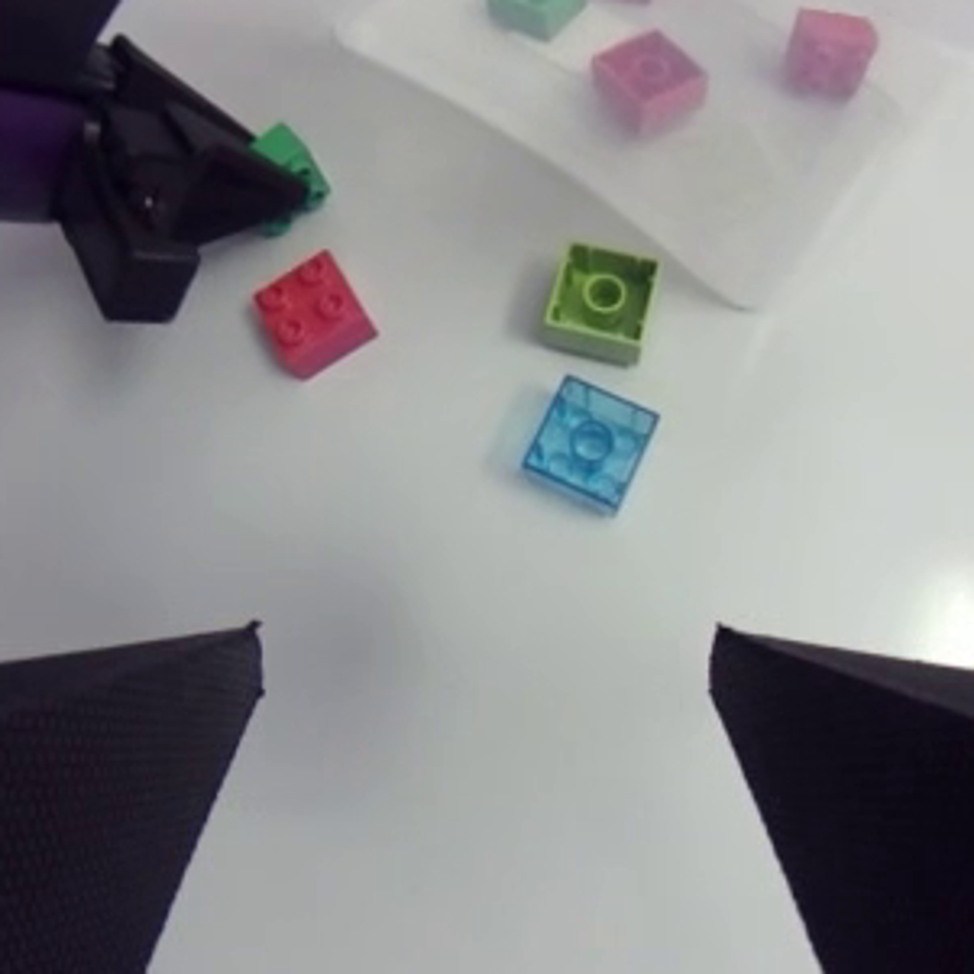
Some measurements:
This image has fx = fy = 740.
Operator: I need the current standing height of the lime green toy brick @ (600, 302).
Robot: 2.2 cm
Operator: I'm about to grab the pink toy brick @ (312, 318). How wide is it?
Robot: 3.1 cm
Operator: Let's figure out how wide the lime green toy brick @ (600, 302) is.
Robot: 3.3 cm
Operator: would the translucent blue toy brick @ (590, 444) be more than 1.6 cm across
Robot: Yes
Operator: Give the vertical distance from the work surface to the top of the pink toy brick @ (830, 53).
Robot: 3.5 cm
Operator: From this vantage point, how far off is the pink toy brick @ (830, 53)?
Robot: 23.5 cm
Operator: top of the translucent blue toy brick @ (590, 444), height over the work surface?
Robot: 2.3 cm
